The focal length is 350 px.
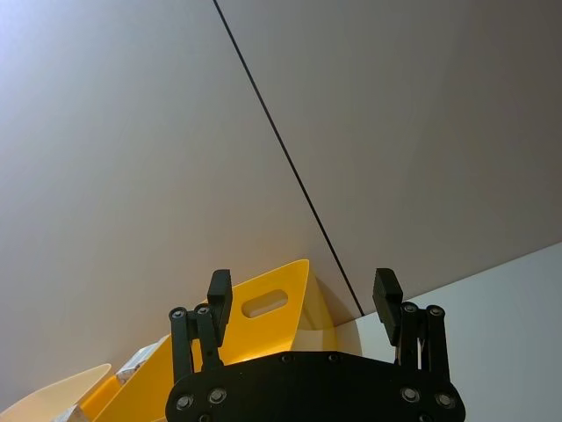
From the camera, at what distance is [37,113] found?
0.556 metres

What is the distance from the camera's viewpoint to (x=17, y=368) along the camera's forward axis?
0.653 meters

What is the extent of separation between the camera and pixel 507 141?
0.455 m

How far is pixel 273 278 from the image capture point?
535 mm

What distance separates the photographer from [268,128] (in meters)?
0.502

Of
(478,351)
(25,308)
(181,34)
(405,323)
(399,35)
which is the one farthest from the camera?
(25,308)

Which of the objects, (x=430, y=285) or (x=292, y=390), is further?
(x=430, y=285)

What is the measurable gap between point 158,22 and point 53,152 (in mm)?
273

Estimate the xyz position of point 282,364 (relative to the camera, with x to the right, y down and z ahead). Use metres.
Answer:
(0.000, 0.053, 0.119)

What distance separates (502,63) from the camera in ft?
1.440

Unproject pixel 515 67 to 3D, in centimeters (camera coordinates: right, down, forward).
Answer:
(29.8, -18.4, 43.8)

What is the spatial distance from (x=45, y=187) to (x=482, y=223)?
2.258ft

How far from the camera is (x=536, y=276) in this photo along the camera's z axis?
16.88 inches

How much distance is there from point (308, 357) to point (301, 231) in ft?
1.315

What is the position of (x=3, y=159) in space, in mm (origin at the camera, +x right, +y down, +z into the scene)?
(-474, -87, 580)

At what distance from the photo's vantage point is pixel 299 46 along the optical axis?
47.5cm

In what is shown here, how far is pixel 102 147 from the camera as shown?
0.548m

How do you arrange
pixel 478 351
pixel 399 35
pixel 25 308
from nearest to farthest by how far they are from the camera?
pixel 478 351 < pixel 399 35 < pixel 25 308

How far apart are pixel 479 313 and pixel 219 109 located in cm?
44.0

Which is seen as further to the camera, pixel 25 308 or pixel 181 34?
pixel 25 308

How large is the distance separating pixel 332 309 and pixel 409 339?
411 millimetres

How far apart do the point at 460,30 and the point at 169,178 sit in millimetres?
457

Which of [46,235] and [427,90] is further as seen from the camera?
[46,235]
